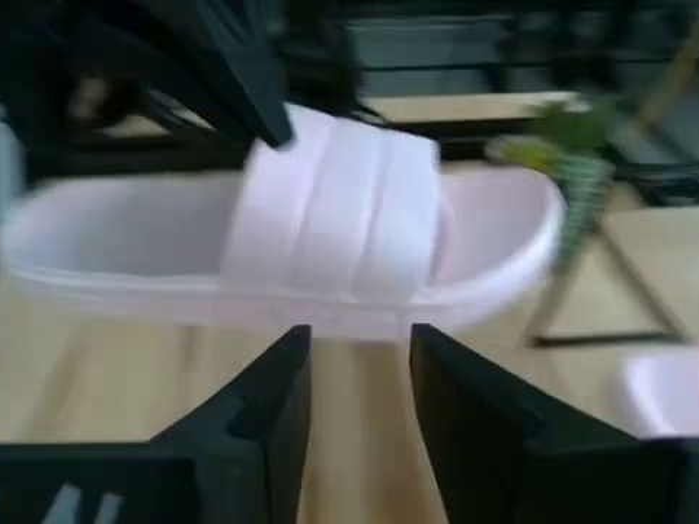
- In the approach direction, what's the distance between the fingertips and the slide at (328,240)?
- 6.1 cm
